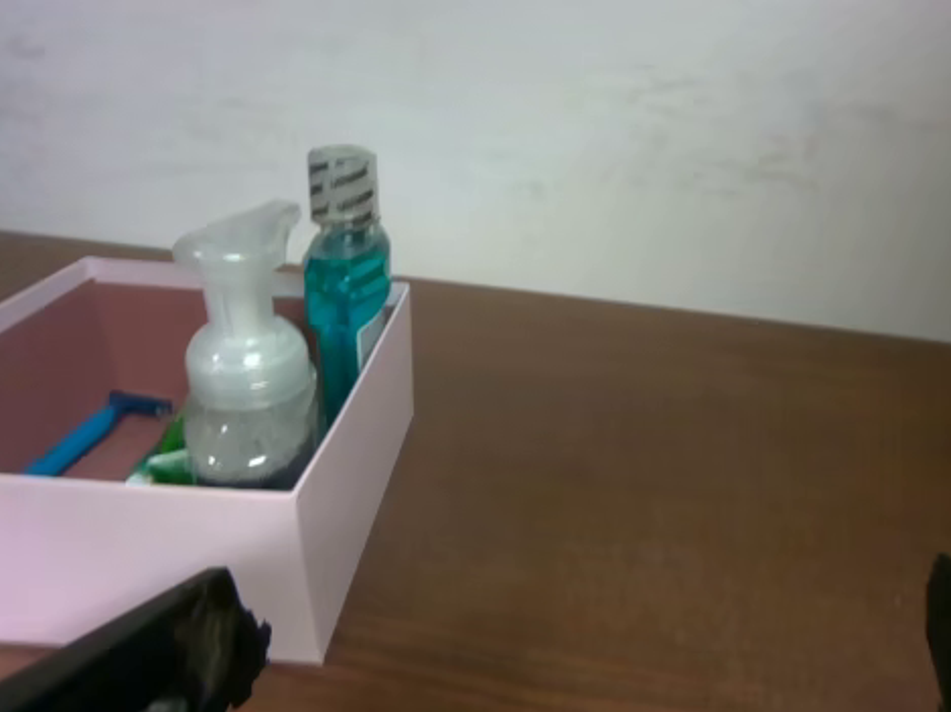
Input: Looking down the gripper's axis, how far ahead of the tips is the bottle @ (250, 406)?
a: 5.2 inches
b: 10.2 inches
Output: a
Input: Quick sanity check: is the blue toothbrush @ (88, 435) closer than 6.3 inches to the end effector tips?
a: Yes
b: No
Output: b
Input: Quick one: is the bottle @ (250, 406) leftward of the tool tip?
a: Yes
b: No
Output: a
